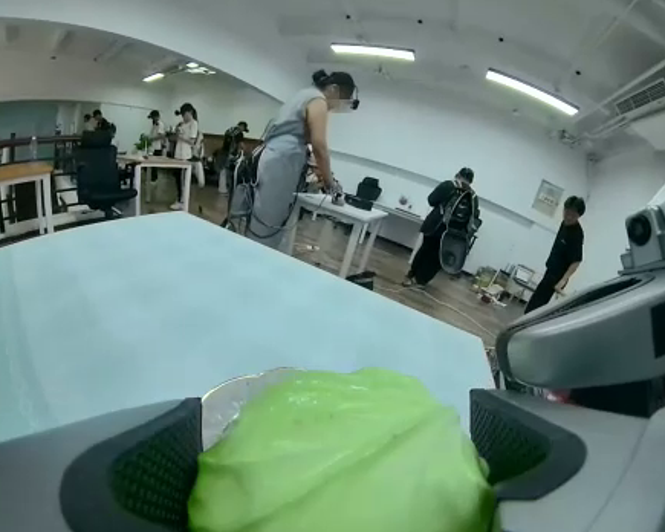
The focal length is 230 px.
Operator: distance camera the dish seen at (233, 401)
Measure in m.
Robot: 0.14 meters
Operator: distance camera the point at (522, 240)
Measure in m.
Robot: 3.48 meters
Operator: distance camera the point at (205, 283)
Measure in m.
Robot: 0.31 meters
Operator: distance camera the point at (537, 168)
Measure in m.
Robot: 3.08 meters
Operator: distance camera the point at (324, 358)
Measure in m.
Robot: 0.24 meters
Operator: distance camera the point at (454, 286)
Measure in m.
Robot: 3.21 meters
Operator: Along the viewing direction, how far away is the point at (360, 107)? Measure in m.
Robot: 4.01 meters
